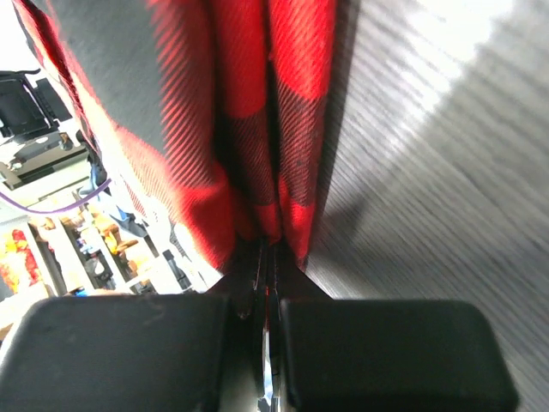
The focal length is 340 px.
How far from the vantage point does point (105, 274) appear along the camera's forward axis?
3.272 meters

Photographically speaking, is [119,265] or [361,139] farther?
[119,265]

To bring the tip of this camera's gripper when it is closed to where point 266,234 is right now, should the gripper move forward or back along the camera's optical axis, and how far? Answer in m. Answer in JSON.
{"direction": "back", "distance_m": 0.035}

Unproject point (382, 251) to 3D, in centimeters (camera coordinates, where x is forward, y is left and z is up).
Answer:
(9.4, -3.0, -1.3)

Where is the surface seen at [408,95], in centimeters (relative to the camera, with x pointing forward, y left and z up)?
(6.2, -2.5, 2.0)

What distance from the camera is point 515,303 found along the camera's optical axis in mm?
66

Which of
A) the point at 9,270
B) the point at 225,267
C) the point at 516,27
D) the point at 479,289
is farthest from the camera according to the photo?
the point at 9,270

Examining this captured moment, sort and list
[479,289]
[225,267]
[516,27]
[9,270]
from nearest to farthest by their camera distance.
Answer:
[516,27]
[479,289]
[225,267]
[9,270]

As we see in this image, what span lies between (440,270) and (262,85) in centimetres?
6.0

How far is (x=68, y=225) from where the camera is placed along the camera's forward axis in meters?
3.381

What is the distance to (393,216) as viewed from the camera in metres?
0.083

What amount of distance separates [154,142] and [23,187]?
3.844 metres

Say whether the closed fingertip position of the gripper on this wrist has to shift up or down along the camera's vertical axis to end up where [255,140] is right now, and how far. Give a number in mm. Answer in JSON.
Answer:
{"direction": "up", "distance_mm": 35}

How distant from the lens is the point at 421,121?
0.205 ft

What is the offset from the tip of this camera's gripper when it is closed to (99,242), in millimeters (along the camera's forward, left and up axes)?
(3165, 1744, -348)

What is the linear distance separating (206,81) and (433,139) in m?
0.045

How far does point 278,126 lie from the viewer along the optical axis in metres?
0.087

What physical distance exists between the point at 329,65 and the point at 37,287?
12.708ft

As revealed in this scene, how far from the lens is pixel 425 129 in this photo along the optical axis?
6.3cm

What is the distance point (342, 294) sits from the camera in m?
0.131

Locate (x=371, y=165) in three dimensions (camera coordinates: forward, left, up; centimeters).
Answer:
(8.0, -2.3, 1.0)

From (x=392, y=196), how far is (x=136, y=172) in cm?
7.4

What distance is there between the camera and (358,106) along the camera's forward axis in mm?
74

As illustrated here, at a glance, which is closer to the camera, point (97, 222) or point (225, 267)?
point (225, 267)

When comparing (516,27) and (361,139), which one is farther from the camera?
(361,139)

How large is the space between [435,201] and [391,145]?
0.015 m

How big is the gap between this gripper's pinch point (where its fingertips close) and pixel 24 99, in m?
0.474
